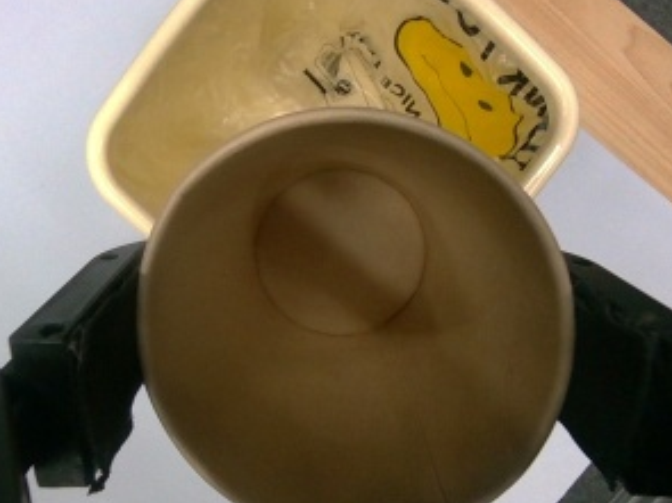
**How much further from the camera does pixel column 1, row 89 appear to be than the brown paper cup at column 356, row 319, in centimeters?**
15 cm.

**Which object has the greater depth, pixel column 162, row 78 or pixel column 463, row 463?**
Pixel column 162, row 78.

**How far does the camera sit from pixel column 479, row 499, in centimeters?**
8 cm.

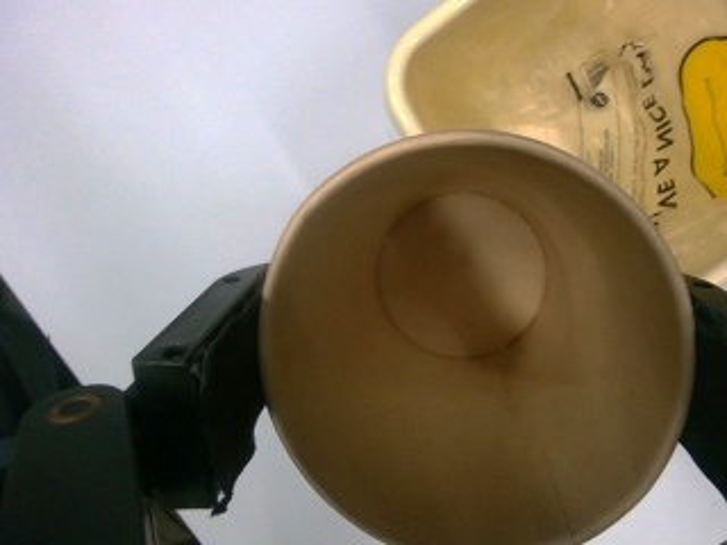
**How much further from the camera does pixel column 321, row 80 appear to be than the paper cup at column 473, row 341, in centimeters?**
19 cm.

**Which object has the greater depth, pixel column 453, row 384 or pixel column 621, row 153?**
Pixel column 621, row 153.

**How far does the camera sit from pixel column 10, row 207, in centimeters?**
38 cm.

